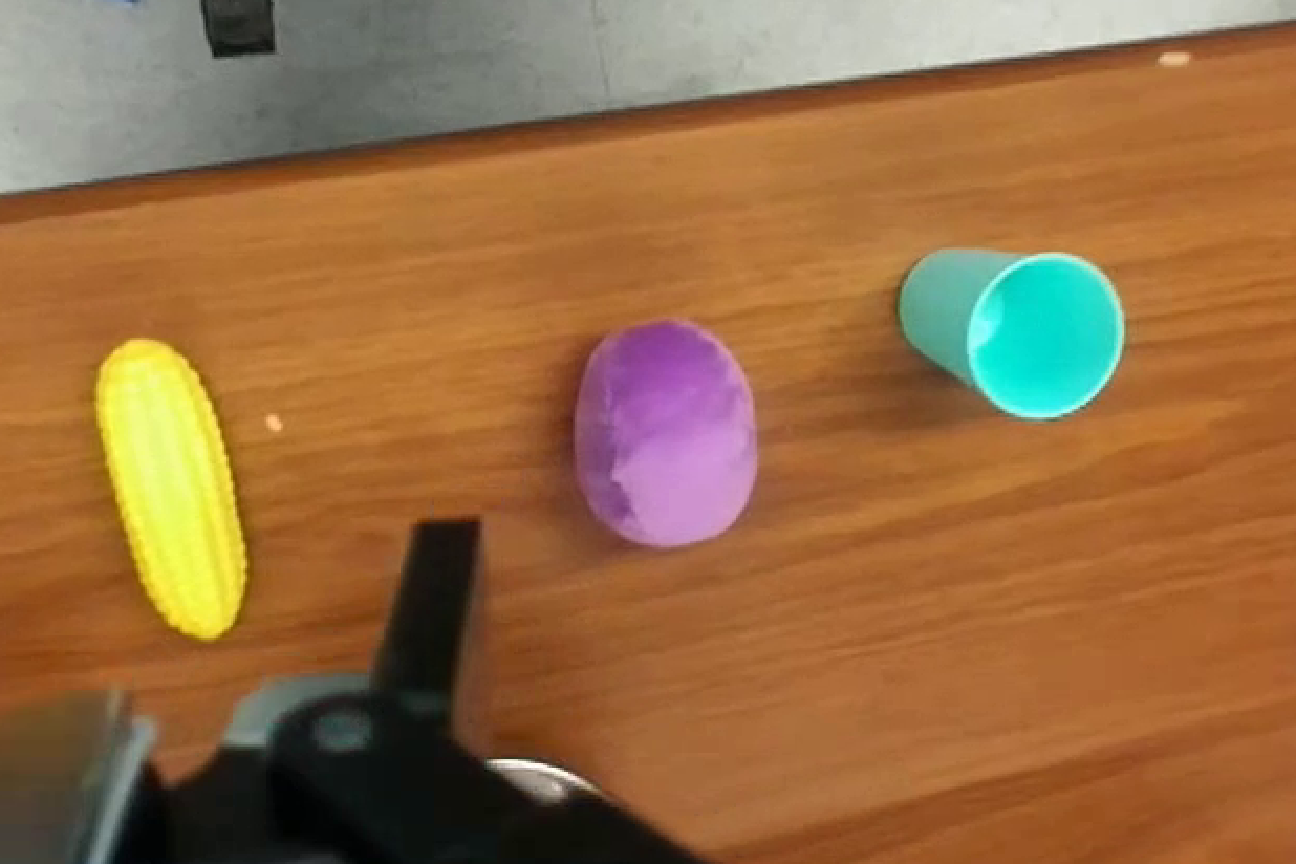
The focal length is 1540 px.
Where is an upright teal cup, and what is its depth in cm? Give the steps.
Position in the image: (1011, 334)
Edges: (901, 332), (1124, 338)
Size in pixels = √((1124 − 901)² + (338 − 332)²) = 223 px
Real size ≈ 7.4 cm
Distance = focal length × real size ÷ size in pixels = 1540 × 7.4 ÷ 223 = 51.1 cm
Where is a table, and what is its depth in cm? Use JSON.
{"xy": [1076, 655], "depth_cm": 56.7}
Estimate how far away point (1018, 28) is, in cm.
127.5
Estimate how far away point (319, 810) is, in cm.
10.9
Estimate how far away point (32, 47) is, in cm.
110.7
